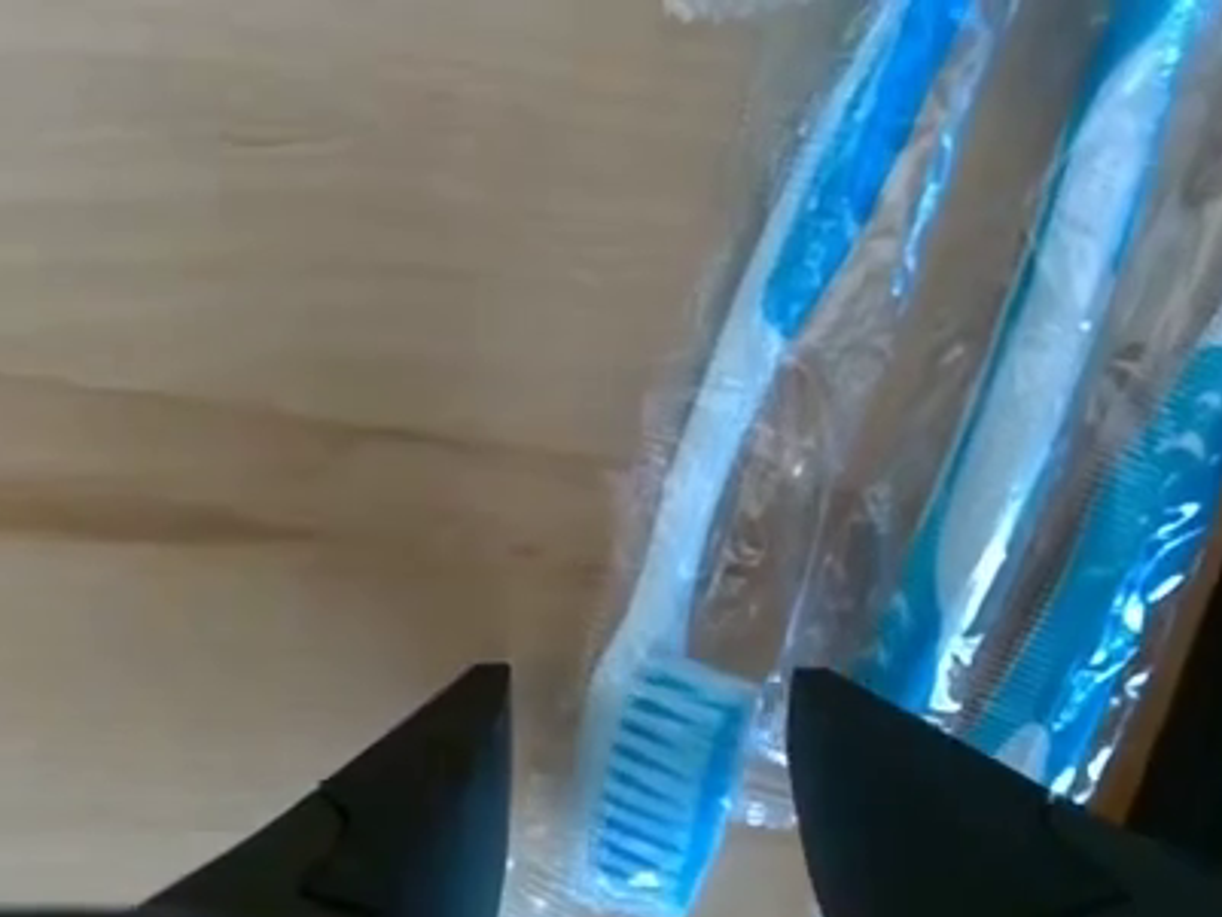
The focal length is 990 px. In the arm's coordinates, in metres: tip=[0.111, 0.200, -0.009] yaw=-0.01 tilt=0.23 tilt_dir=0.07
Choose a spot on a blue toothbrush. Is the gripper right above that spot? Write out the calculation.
Blue toothbrush: pixel (1010, 440)
Spot straight below the gripper: (662, 709)
Error right in the picture ≈ 0.041 m
Error up in the picture ≈ 0.028 m
Picture right, in the arm's axes = (cos(yaw), sin(yaw)) = (cos(-0.01), sin(-0.01)) = (1.000, -0.010)
Picture up, in the arm's axes = (-sin(yaw), cos(yaw)) = (0.010, 1.000)
Move = error right * picture right + error up * picture up = 0.041 * (1.000, -0.010) + 0.028 * (0.010, 1.000) = (0.041, 0.028) m
New position = tip + move = (0.111, 0.200) + (0.041, 0.028) = (0.152, 0.228) m
Distance to move = sqrt(0.041^2 + 0.028^2) = 0.050 m
Lined up (within 0.02 m)? 0.050 >= 0.02, so no
